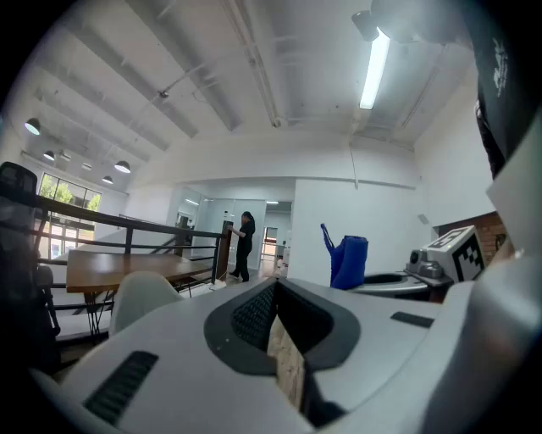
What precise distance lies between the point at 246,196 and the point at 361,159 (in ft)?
11.33

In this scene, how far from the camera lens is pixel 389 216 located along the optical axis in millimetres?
1641

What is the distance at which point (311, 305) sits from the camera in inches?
2.57

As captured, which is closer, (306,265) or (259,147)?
(306,265)

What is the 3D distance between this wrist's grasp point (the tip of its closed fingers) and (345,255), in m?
0.07

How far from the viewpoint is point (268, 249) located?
6701 mm

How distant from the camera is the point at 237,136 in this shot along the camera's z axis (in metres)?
2.64

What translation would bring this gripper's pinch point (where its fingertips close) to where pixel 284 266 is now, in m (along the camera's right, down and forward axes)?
(0.246, 1.099, 2.686)

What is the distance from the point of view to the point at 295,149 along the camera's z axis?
2.19m

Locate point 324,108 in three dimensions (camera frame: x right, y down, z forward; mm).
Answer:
(929, -1928, 1808)

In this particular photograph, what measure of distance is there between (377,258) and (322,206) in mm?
1218

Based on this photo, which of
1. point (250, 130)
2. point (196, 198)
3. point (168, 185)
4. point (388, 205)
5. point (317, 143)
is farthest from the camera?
point (196, 198)

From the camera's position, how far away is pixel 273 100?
70.88 inches

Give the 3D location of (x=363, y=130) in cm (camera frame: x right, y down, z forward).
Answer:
(174.5, -164.2, 188.7)

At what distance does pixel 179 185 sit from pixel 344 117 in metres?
4.36

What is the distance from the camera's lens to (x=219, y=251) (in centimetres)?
214.9

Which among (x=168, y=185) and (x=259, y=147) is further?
(x=168, y=185)

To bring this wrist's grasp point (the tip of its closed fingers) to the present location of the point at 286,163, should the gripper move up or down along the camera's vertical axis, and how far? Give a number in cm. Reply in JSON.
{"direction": "up", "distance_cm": 99.5}

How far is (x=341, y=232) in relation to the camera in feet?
5.96

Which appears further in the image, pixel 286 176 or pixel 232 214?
pixel 232 214

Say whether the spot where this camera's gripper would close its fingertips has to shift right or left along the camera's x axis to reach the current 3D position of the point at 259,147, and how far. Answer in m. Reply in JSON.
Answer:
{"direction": "left", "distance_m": 0.280}

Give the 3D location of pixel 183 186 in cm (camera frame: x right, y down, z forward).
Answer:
(-282.2, -94.8, 350.2)

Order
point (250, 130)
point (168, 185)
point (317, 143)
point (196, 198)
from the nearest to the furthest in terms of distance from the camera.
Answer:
point (317, 143), point (250, 130), point (168, 185), point (196, 198)

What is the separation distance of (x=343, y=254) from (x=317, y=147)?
2.46 metres

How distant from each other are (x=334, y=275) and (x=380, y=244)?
223.0cm

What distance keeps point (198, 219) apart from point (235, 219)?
1.44 m

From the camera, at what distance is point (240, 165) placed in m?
2.42
